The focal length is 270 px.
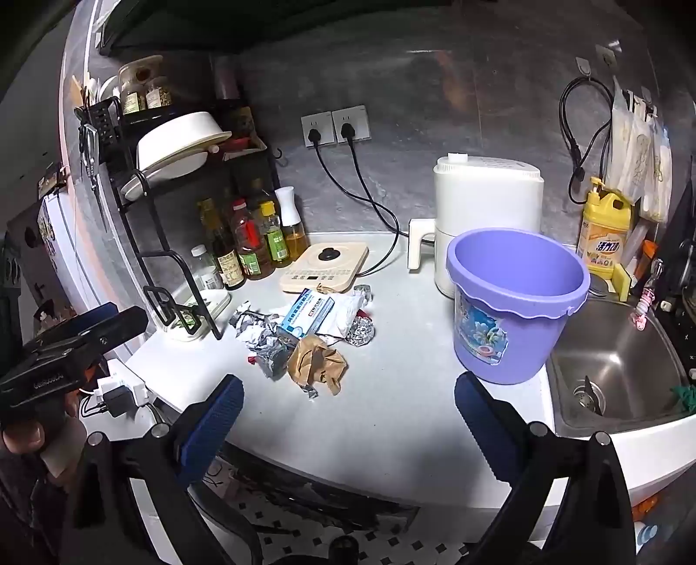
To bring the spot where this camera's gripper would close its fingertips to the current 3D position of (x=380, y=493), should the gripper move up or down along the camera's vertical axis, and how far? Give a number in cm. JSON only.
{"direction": "down", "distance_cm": 17.7}

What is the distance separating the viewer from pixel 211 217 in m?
0.572

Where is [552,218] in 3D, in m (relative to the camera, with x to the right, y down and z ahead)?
(0.505, -0.196, 0.498)

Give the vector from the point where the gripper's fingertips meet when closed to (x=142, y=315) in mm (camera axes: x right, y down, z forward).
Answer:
(-137, -25, 10)

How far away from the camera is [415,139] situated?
1.729 ft

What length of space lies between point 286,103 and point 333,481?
793mm

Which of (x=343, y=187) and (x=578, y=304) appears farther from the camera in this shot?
(x=343, y=187)

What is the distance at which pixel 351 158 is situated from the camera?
0.603m

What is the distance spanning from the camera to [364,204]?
669mm

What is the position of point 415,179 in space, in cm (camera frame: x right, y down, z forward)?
(16.2, -28.5, 58.4)

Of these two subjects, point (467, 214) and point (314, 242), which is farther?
point (314, 242)

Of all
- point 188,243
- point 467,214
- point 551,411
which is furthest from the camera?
point 188,243

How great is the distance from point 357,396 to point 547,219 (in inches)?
23.64

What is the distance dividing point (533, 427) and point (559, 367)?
0.367 m

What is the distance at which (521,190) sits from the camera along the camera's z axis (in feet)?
1.055

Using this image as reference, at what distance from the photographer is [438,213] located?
1.426 feet

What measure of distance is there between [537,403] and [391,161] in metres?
0.580

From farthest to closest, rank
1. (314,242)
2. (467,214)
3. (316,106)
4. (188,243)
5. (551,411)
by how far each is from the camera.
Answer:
1. (314,242)
2. (188,243)
3. (316,106)
4. (467,214)
5. (551,411)

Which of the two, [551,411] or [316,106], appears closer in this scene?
[551,411]

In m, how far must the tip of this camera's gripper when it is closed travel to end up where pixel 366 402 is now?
0.238

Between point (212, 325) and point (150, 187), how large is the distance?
0.970 ft

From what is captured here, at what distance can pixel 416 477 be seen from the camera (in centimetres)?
24.2

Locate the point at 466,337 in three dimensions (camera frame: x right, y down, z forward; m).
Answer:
(0.153, 0.051, 0.320)

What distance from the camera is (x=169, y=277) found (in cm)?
58.0

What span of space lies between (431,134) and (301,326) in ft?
1.648

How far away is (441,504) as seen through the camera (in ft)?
0.686

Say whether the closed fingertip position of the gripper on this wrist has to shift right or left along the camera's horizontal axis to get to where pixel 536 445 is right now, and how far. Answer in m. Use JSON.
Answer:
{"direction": "right", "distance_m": 0.056}
